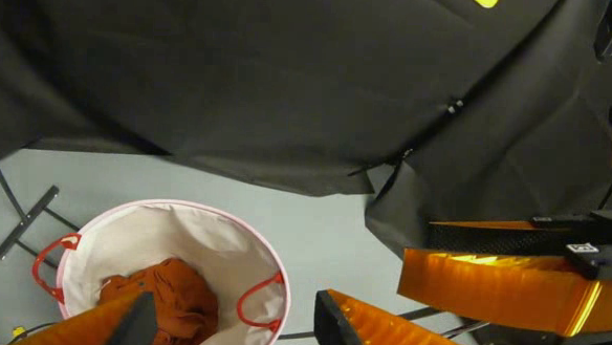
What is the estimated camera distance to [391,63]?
872 millimetres

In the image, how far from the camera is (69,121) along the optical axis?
0.83 metres

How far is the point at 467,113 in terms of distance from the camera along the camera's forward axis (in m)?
1.19

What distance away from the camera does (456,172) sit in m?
1.38

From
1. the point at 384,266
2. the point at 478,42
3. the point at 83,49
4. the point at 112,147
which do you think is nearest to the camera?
the point at 83,49

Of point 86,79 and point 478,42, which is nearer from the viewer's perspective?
point 86,79

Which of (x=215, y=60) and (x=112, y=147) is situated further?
(x=112, y=147)

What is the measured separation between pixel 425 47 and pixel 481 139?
59.0 cm

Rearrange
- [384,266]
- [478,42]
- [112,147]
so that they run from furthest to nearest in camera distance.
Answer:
[384,266]
[112,147]
[478,42]

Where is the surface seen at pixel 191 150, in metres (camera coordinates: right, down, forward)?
(-0.382, -0.082, 1.071)

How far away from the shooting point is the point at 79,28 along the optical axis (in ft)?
1.79

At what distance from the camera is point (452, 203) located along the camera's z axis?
1423 mm

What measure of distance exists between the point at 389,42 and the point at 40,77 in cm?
93.3

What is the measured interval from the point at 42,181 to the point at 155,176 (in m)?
0.45

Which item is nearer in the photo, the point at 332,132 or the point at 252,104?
the point at 252,104

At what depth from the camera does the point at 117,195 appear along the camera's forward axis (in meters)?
1.07

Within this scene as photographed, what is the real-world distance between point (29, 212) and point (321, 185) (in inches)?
46.03

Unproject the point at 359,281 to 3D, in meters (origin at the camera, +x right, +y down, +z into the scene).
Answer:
(0.230, 0.492, 1.273)

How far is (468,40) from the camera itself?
0.84 m

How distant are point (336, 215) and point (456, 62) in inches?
33.12

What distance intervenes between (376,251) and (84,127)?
124.8cm

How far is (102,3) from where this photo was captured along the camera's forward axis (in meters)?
0.51

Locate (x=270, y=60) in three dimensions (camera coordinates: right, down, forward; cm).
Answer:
(-7.9, -31.2, 77.9)
